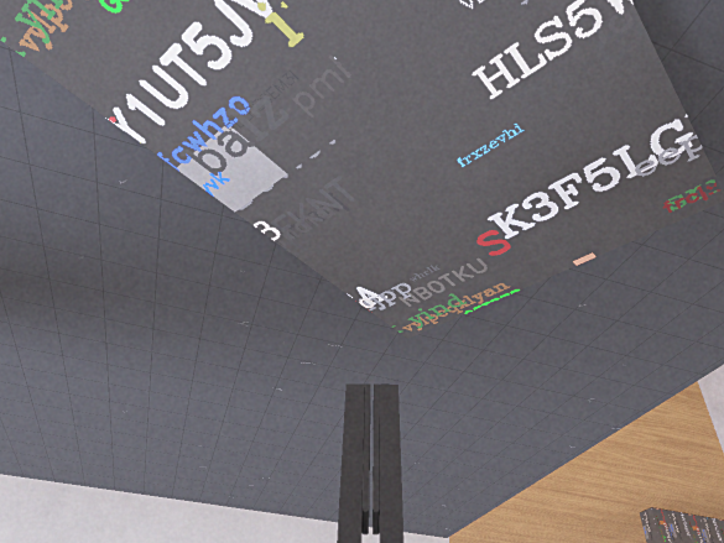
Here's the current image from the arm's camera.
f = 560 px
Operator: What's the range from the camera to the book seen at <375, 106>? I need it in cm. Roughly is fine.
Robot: Its depth is about 17 cm.
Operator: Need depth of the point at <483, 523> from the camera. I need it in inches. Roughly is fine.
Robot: Depth: 97 in.
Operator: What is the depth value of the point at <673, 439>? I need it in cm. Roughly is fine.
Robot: Close to 175 cm.
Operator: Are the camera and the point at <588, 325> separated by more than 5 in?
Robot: Yes
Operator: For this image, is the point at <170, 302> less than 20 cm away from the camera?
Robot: No
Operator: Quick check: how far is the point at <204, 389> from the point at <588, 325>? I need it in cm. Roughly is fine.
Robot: Straight line: 22 cm.
